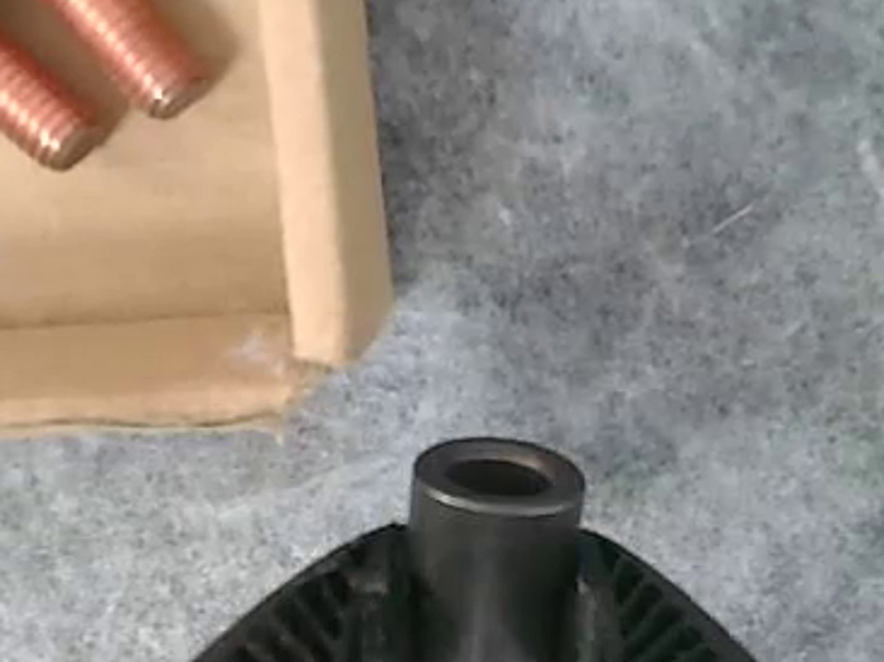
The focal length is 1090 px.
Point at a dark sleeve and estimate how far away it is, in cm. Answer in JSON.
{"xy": [489, 607], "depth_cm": 11.6}
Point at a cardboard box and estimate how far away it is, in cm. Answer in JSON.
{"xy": [312, 100], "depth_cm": 10.8}
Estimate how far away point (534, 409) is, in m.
0.15
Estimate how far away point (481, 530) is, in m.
0.11
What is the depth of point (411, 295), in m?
0.15
